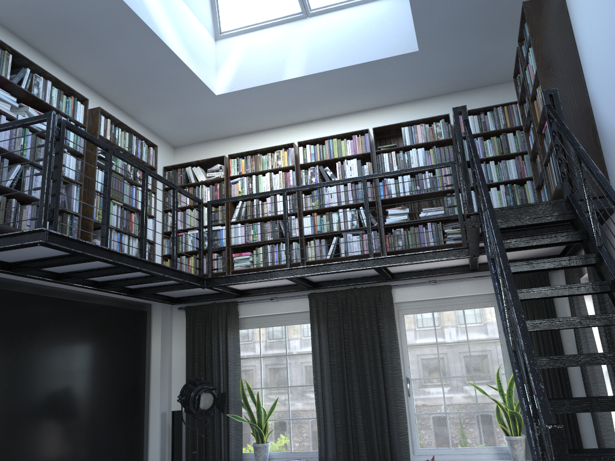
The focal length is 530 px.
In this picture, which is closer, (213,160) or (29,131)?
(29,131)

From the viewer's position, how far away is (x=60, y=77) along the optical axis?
517cm

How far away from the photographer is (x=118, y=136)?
5508mm

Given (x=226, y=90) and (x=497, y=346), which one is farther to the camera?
(x=226, y=90)

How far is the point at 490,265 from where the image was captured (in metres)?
3.33

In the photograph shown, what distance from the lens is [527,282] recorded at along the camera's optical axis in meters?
5.33

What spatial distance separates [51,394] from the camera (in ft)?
15.2

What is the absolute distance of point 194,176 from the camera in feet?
21.7

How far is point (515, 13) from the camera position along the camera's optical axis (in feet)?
15.8

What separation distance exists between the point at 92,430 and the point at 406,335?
3.28 metres

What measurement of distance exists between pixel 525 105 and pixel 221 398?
409cm

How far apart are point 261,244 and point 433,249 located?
1961 millimetres

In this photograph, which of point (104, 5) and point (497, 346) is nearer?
point (104, 5)

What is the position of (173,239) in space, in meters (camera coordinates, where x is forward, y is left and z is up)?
(5.00, 1.25, -0.29)

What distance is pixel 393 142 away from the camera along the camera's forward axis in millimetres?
6230

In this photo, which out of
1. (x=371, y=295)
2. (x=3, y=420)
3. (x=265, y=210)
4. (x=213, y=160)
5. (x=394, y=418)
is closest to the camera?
(x=3, y=420)

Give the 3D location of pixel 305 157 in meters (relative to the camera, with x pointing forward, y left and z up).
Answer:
(6.23, 0.02, 0.60)

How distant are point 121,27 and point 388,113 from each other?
3.14m

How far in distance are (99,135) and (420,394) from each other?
4.18 m

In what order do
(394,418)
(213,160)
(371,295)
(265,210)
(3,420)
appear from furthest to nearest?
1. (213,160)
2. (265,210)
3. (371,295)
4. (394,418)
5. (3,420)

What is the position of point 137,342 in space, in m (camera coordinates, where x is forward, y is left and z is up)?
(5.94, 1.89, -1.49)

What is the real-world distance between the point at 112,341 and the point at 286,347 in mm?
1894

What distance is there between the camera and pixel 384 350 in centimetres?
559
